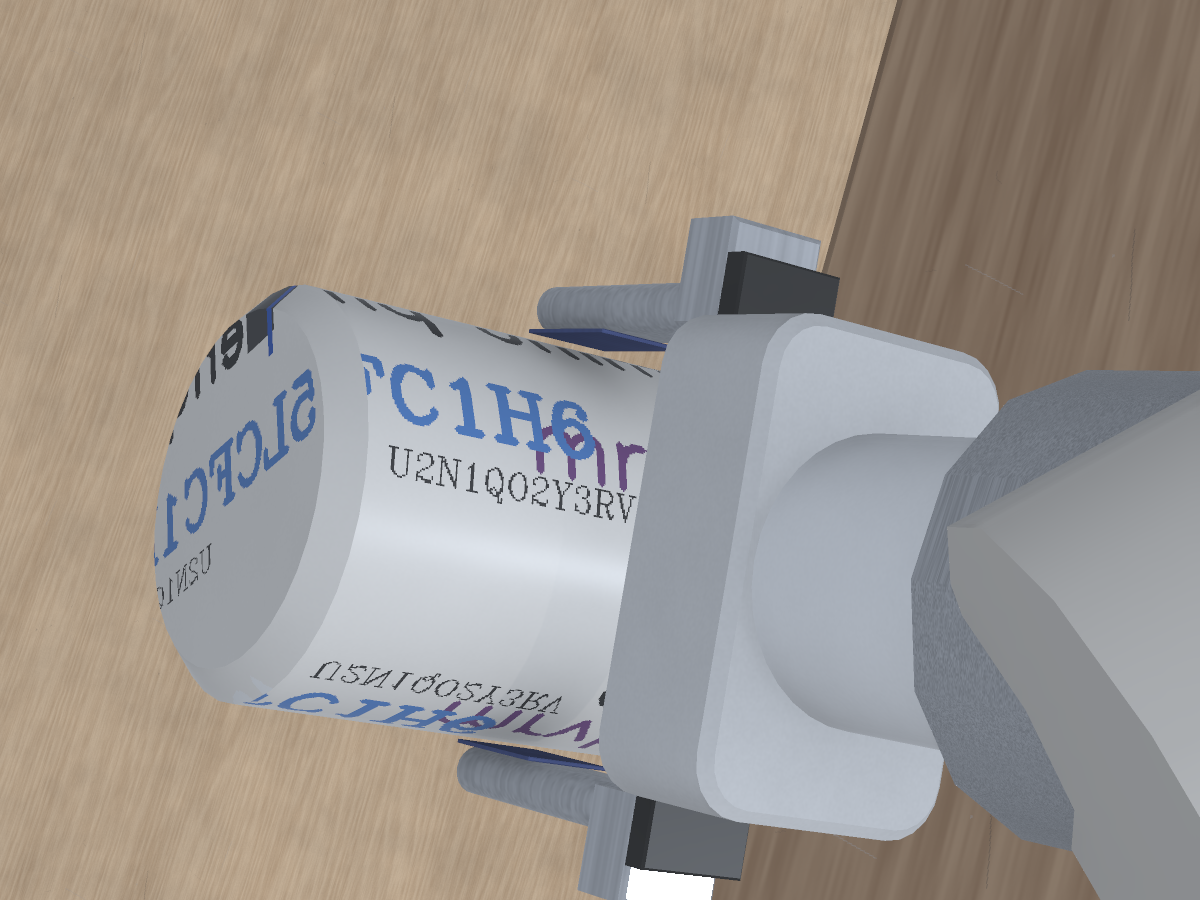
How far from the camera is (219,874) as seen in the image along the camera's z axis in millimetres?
1588

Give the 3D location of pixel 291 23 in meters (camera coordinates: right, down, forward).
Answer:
(-0.205, -0.283, 1.712)

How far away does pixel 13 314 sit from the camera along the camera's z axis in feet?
5.496

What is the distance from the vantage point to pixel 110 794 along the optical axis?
1.602m

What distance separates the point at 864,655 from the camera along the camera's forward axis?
40.0cm

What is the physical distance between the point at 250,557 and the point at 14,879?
116.6 centimetres

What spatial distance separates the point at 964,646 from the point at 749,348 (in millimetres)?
87

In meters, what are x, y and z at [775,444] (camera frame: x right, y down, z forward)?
(0.029, -0.001, 0.427)

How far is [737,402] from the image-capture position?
43.2 cm

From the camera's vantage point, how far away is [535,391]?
19.88 inches

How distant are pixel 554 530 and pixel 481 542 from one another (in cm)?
1.6

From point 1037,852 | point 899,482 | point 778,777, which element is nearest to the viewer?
point 899,482

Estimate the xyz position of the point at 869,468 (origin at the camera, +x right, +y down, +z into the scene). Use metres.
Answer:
(0.043, 0.003, 0.412)

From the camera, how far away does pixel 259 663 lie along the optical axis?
0.486 meters

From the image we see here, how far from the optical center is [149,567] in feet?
5.359

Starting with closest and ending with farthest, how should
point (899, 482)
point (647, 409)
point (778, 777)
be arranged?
point (899, 482) < point (778, 777) < point (647, 409)

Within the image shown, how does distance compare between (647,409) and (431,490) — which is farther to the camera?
(647,409)

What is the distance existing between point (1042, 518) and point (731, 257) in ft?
0.532

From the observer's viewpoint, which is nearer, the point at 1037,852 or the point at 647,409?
the point at 647,409

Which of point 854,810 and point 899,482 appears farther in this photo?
point 854,810

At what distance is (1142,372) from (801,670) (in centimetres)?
7.7

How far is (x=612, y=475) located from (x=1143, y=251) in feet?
1.367

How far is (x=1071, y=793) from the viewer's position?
352mm
